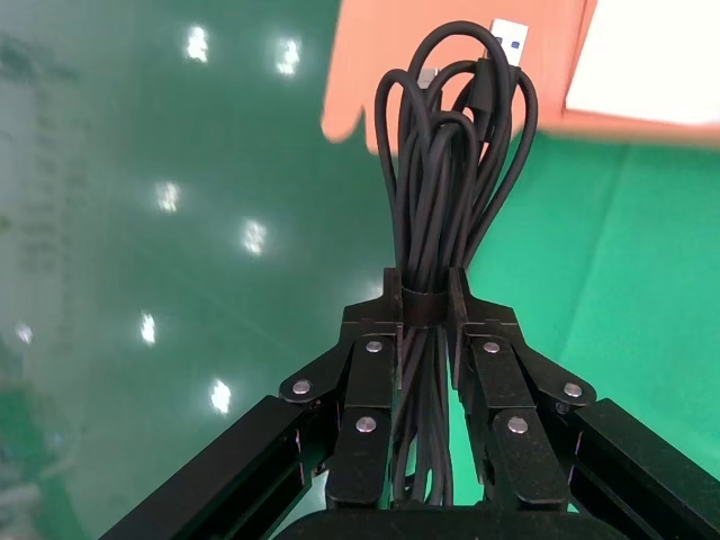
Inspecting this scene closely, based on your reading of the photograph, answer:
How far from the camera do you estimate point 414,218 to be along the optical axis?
15.9cm

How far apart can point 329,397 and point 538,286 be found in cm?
35.2

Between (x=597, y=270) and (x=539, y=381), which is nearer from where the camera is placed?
(x=539, y=381)

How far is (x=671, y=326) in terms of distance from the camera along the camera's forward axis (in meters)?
0.356

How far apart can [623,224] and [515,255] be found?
0.309 ft

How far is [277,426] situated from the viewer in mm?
97

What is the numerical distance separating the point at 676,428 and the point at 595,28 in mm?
320

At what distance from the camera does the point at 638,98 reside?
1.172 feet

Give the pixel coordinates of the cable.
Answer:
(448,169)

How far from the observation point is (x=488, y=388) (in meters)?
0.103

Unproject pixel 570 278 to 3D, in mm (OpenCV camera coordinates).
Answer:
(179, 7, 402)

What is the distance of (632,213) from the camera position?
36.9cm

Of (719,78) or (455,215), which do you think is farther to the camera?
(719,78)

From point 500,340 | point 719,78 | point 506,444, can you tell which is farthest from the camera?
point 719,78

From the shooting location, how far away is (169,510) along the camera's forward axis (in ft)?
0.259

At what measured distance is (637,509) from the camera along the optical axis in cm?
8.5

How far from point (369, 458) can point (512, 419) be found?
2.9 cm

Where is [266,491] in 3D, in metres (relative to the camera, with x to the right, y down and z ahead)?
(-0.018, 0.042, 0.093)
